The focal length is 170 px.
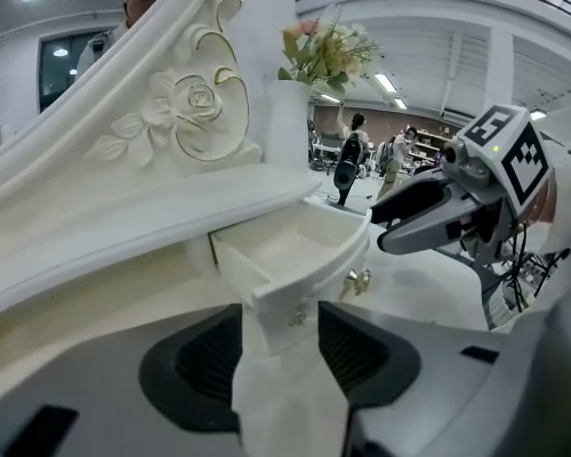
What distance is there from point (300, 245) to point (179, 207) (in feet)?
0.524

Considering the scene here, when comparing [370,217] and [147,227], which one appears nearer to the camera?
[147,227]

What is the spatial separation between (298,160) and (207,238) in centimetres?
23.6

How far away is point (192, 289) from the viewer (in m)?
0.176

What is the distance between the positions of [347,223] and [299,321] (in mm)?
133

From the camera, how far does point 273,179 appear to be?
0.223m

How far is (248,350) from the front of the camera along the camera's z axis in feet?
0.434

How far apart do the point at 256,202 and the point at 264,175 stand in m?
0.099

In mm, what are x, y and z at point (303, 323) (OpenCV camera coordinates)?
(14, 74, 124)

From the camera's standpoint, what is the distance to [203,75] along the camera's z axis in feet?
0.534

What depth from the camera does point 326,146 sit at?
440.7cm

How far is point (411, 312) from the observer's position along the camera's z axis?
169mm

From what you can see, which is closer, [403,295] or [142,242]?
[142,242]

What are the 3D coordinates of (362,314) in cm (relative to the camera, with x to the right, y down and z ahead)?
(3.6, 4.0, 7.2)

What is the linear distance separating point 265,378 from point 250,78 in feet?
1.352

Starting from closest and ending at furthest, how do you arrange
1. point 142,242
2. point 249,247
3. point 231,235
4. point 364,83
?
1. point 142,242
2. point 231,235
3. point 249,247
4. point 364,83

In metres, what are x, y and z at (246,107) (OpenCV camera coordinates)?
(-0.059, -0.182, 0.223)

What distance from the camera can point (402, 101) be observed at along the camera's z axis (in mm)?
3494

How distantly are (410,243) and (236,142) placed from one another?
0.854ft

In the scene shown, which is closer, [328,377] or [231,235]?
[328,377]

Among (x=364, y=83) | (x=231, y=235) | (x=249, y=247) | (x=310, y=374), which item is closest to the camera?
(x=310, y=374)

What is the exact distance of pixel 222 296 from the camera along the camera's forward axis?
0.176 meters

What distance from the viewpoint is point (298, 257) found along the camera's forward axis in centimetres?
22.1
